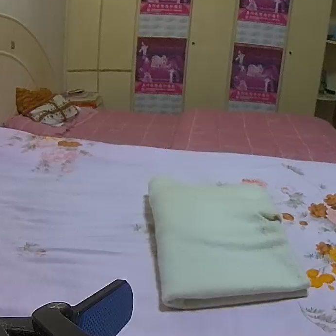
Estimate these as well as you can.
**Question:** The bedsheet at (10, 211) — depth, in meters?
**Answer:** 0.605

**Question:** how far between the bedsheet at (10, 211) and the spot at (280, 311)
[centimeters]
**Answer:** 47.9

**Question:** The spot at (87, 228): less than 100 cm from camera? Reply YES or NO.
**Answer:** YES.

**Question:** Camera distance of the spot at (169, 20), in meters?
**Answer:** 2.590

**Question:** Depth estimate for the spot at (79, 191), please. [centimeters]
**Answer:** 68.7

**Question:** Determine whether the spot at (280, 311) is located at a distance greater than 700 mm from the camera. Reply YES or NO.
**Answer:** NO.

